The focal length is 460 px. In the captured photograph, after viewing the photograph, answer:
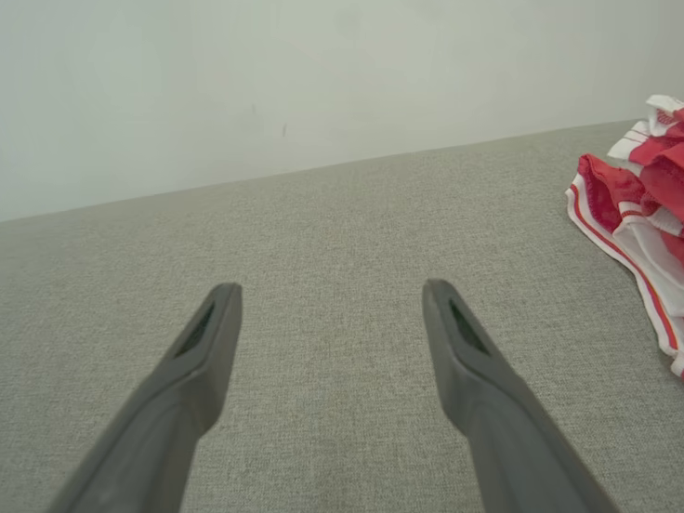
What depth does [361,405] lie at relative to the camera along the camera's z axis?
0.702ft

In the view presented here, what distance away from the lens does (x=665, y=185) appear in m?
0.21

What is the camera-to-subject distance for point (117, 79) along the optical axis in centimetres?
61.2

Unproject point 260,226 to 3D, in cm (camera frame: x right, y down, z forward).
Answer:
(-6.6, -2.4, 37.1)

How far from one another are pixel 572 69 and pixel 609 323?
467 mm

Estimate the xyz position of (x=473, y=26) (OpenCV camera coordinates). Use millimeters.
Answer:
(158, -276, 557)

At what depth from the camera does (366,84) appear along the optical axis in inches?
23.59

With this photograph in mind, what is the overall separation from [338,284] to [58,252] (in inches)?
10.63

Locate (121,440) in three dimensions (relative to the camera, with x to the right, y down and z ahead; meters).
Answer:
(-0.033, 0.027, 0.066)

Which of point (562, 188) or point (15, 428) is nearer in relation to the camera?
point (15, 428)

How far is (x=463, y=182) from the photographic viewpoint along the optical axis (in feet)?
1.23

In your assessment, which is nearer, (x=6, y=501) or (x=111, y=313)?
(x=6, y=501)

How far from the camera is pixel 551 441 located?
6.8 cm

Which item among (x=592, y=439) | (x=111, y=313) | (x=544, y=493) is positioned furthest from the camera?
(x=111, y=313)

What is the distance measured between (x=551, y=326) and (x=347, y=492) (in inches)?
5.14

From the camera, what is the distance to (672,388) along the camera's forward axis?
0.19m

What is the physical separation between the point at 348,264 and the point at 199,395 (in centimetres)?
22.3

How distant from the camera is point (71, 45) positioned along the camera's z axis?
594 millimetres

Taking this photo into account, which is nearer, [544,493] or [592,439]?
[544,493]

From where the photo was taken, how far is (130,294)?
318 mm

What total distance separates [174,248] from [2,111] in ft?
1.59

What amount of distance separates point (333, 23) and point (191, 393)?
57.4 centimetres

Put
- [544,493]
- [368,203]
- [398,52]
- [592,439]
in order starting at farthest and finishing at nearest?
[398,52] → [368,203] → [592,439] → [544,493]
